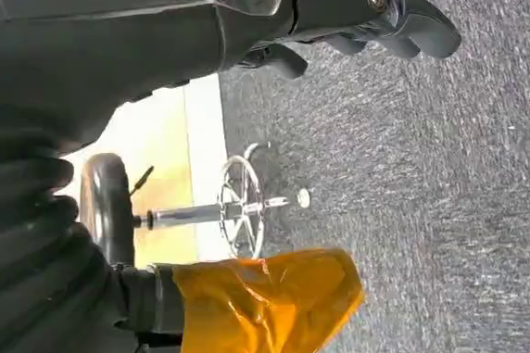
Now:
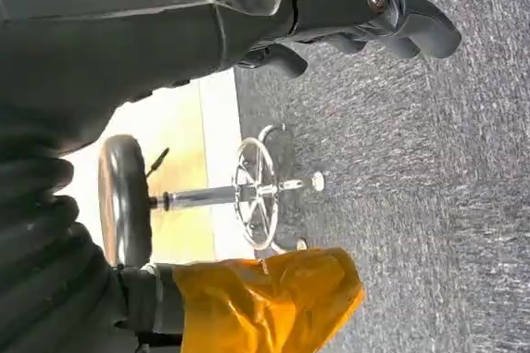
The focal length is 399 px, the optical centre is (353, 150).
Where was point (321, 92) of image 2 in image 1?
[306, 109]
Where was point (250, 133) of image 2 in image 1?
[236, 152]
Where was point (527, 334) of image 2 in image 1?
[511, 345]
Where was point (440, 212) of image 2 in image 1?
[424, 226]
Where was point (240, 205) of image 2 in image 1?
[225, 223]
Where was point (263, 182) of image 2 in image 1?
[248, 200]
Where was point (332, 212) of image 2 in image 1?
[317, 229]
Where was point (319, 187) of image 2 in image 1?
[304, 204]
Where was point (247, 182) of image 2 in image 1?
[233, 200]
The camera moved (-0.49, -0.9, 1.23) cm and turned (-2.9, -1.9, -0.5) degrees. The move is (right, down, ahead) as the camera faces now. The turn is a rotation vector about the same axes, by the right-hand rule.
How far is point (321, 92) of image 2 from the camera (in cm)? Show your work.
Same point in image 1: (306, 109)
Lens distortion: small
With the camera's turn undone = (306, 109) rotated by (2.9, 1.9, 0.5) degrees = (320, 88)
Shift in y = 88 - 92 = -4 px, too small to triangulate
Estimated depth ≈ 104.6 cm
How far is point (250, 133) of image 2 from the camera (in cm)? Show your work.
Same point in image 1: (236, 152)
Lens distortion: small
With the camera's turn undone = (236, 152) rotated by (2.9, 1.9, 0.5) degrees = (250, 131)
Shift in y = 131 - 133 = -2 px, too small to triangulate
Estimated depth ≈ 137.8 cm
